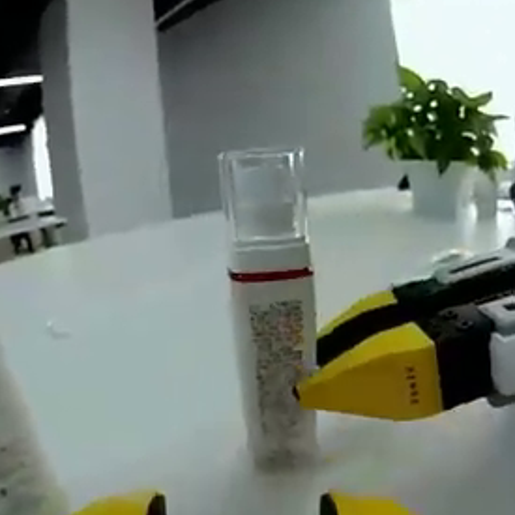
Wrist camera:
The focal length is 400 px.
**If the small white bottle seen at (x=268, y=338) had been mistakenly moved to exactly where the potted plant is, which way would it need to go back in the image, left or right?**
Left.

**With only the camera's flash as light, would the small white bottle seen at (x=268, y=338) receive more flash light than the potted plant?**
Yes.

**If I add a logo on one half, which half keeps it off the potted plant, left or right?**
Left.

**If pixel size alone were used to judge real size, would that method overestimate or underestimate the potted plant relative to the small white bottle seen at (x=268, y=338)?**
Underestimate.

